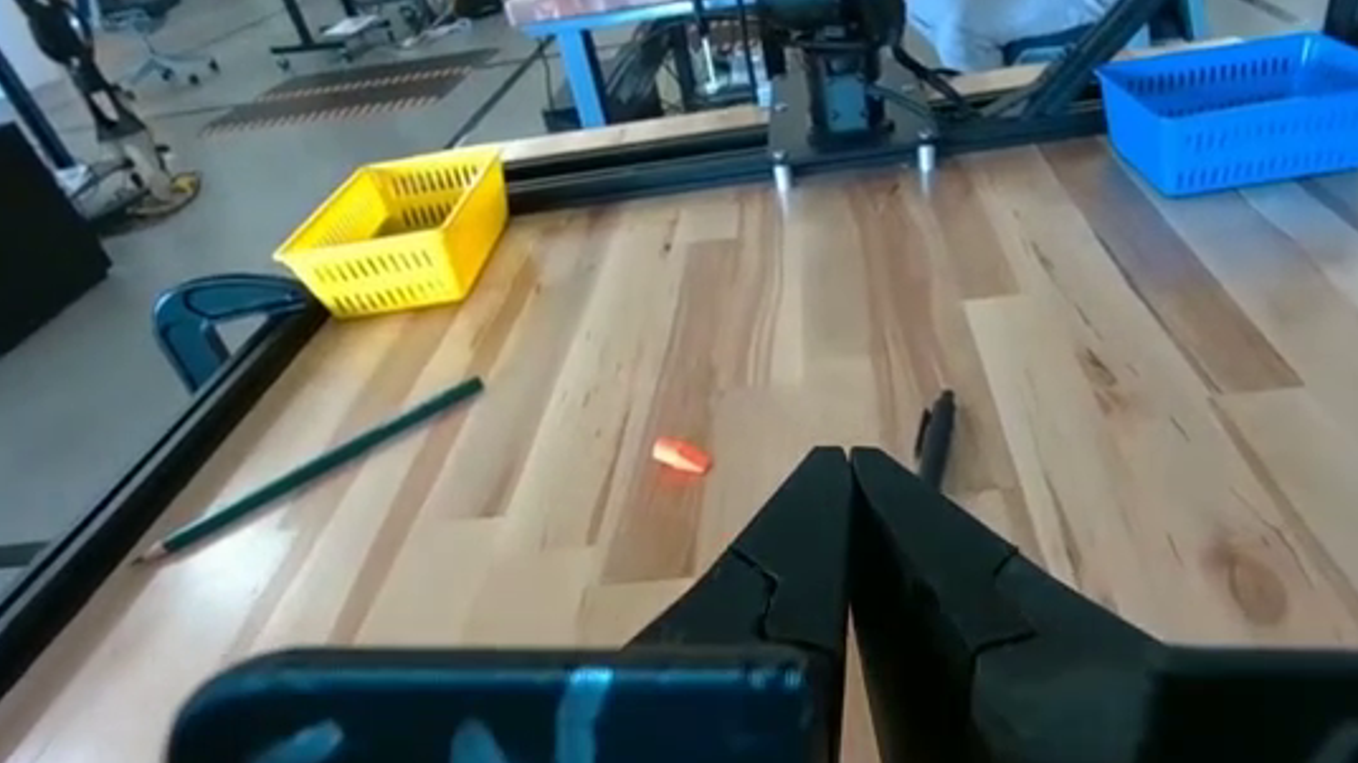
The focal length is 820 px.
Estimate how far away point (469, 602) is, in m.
0.327
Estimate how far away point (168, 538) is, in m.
0.378
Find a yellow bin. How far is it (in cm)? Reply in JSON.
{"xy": [386, 252], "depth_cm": 51.0}
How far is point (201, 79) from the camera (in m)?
5.091
